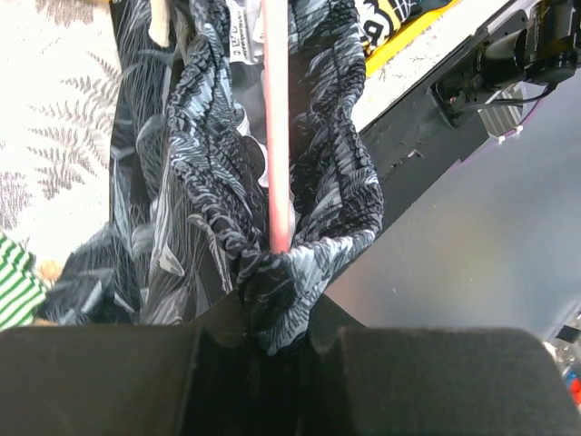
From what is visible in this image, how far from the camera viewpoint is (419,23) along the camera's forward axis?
0.383 metres

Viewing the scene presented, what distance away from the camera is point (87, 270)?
335 millimetres

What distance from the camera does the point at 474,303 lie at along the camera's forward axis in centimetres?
53.6

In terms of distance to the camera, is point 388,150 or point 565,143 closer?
point 388,150

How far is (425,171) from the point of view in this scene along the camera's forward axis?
48.0 cm

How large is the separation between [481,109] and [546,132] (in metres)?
0.148

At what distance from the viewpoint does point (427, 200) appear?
486 millimetres

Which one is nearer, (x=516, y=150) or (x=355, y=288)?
(x=355, y=288)

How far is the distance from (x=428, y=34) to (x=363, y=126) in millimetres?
158

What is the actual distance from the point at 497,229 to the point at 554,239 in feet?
0.453

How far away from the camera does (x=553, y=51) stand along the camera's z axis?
0.377 metres

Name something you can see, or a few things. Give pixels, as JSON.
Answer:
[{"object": "hanger", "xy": [275, 136]}]

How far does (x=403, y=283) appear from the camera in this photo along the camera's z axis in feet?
1.589

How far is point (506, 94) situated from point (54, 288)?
0.632 meters

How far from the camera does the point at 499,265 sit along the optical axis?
0.548 metres

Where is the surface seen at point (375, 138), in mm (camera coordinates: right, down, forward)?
(116, -104, 448)

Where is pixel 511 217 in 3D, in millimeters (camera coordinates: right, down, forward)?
(354, -6, 548)
